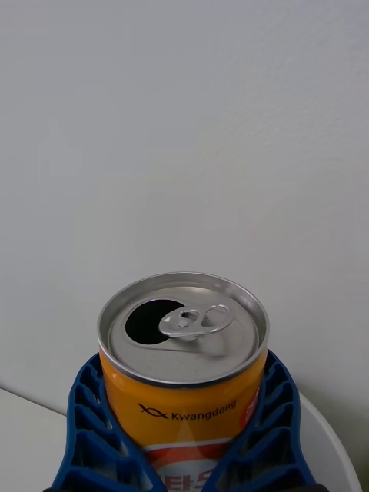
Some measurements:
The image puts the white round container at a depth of twenty-two centimetres.
